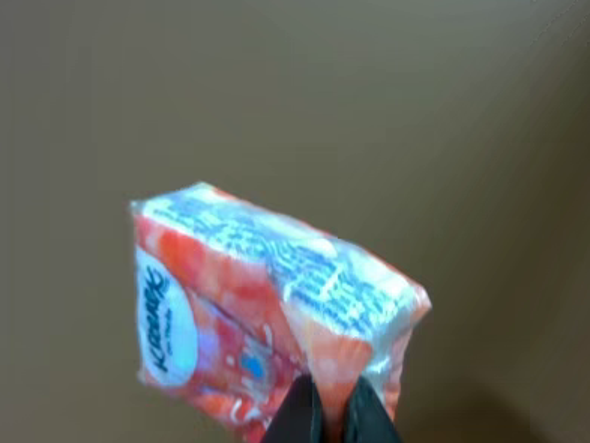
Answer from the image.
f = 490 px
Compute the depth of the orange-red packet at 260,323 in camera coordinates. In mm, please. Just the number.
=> 107
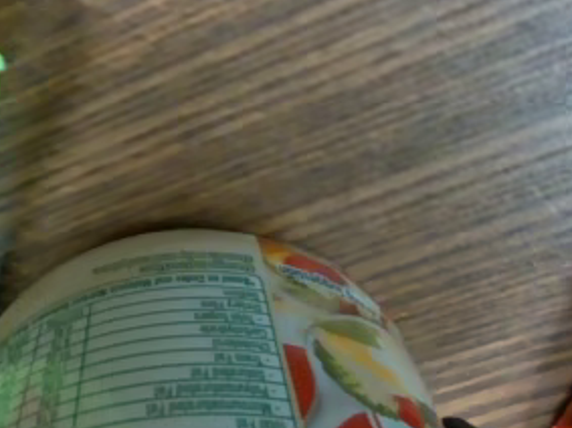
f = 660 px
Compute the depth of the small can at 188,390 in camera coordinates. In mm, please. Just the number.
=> 66
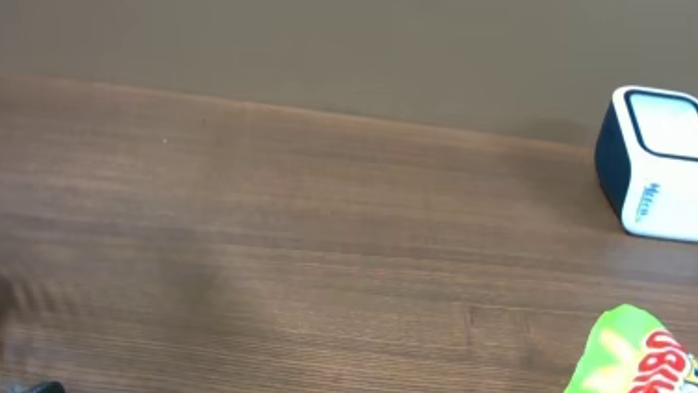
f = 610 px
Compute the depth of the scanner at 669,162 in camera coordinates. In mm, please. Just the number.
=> 457
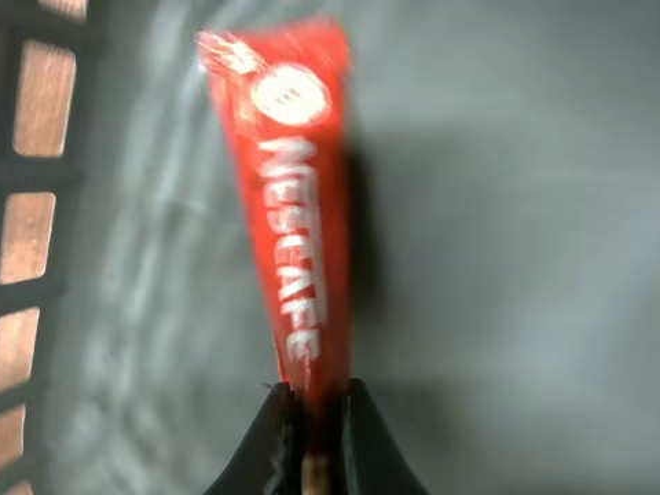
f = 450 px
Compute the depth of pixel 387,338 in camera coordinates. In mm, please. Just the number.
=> 122
